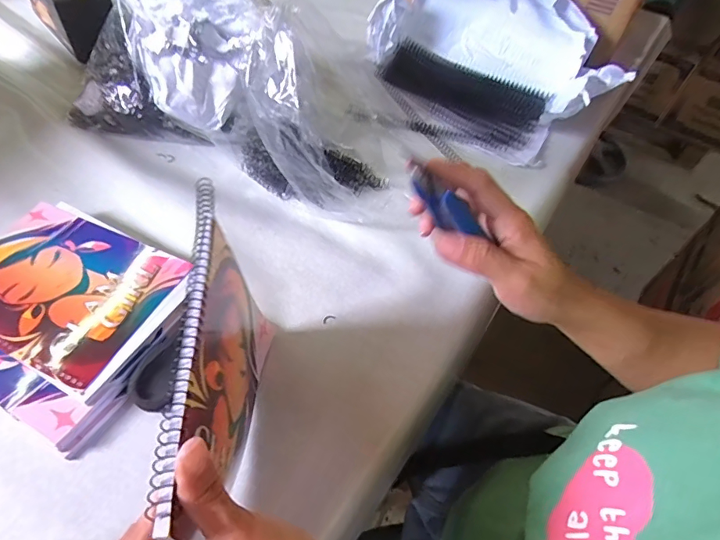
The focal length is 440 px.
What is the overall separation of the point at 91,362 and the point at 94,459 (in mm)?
78

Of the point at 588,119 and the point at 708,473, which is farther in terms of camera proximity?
the point at 588,119

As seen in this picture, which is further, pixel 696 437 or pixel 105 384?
pixel 105 384

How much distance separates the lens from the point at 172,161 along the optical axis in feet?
1.820

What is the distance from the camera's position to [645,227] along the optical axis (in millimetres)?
1614

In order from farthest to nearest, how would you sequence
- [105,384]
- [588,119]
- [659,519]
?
[588,119] > [105,384] > [659,519]

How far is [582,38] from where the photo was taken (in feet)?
1.946

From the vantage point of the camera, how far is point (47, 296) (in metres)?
0.395

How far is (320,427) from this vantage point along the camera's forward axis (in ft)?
1.179

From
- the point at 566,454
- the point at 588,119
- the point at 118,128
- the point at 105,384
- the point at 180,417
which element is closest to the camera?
the point at 180,417

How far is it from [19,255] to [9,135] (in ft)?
0.806

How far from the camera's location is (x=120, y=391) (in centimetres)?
35.8

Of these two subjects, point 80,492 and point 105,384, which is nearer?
point 80,492

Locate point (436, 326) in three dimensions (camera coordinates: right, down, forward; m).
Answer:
(0.073, 0.055, 0.422)

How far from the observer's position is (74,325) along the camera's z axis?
0.378m

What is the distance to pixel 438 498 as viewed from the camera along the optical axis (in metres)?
0.478

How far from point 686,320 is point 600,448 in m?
0.147

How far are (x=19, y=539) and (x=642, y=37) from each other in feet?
3.384

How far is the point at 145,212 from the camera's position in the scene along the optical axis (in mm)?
485

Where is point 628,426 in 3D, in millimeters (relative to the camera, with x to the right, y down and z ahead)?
(163, 96, 269)

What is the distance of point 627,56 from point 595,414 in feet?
2.311

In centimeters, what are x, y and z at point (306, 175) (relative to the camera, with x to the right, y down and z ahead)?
(-5.0, -8.7, 41.3)

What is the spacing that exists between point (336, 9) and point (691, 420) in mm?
880
